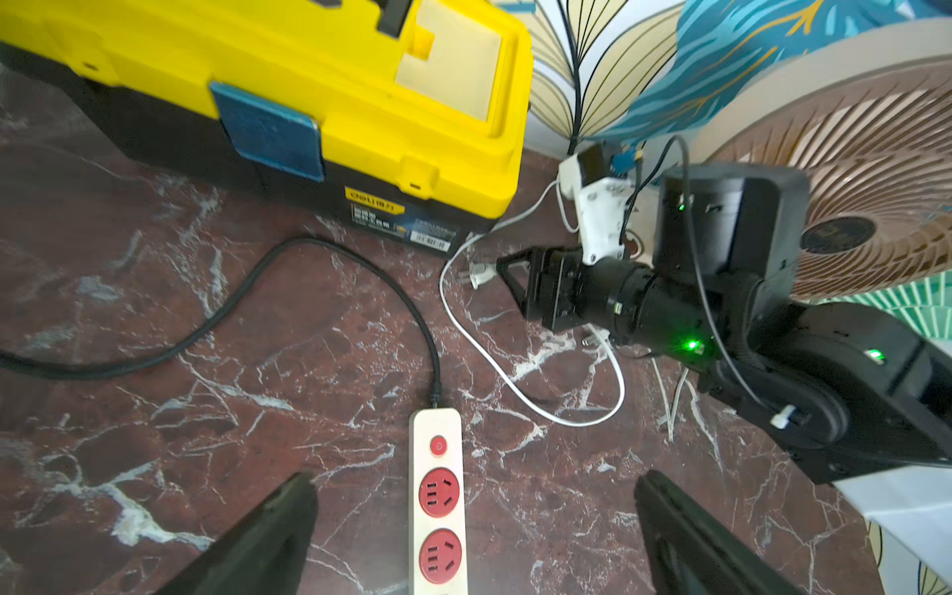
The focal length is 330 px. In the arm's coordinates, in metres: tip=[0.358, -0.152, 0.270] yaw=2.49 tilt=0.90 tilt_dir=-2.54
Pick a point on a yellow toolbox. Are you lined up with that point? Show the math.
Yellow toolbox: at (308, 78)
Going straight down, the gripper lands at: (379, 450)
Offset right in the image ≈ -0.082 m
Offset up in the image ≈ 0.204 m
Image right, in the arm's axes = (cos(yaw), sin(yaw)) = (cos(2.49), sin(2.49)) = (-0.795, 0.606)
Image up, in the arm's axes = (-sin(yaw), cos(yaw)) = (-0.606, -0.795)
Move = offset right × image right + offset up × image up = -0.082 × (-0.795, 0.606) + 0.204 × (-0.606, -0.795) = (-0.058, -0.212) m
Goal = tip + move = (0.358, -0.152) + (-0.058, -0.212) = (0.300, -0.364) m
Length of the move = √((-0.058)² + (-0.212)²) = 0.220 m
Lined up (within 0.02 m)? 0.220 ≥ 0.02, so no
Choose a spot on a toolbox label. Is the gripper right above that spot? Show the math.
Toolbox label: at (377, 204)
Going straight down, the gripper lands at: (379, 450)
Offset right in the image ≈ -0.030 m
Offset up in the image ≈ 0.200 m
Image right, in the arm's axes = (cos(yaw), sin(yaw)) = (cos(2.49), sin(2.49)) = (-0.795, 0.606)
Image up, in the arm's axes = (-sin(yaw), cos(yaw)) = (-0.606, -0.795)
Move = offset right × image right + offset up × image up = -0.030 × (-0.795, 0.606) + 0.200 × (-0.606, -0.795) = (-0.097, -0.177) m
Goal = tip + move = (0.358, -0.152) + (-0.097, -0.177) = (0.261, -0.329) m
Length of the move = √((-0.097)² + (-0.177)²) = 0.202 m
Lined up (within 0.02 m)? 0.202 ≥ 0.02, so no
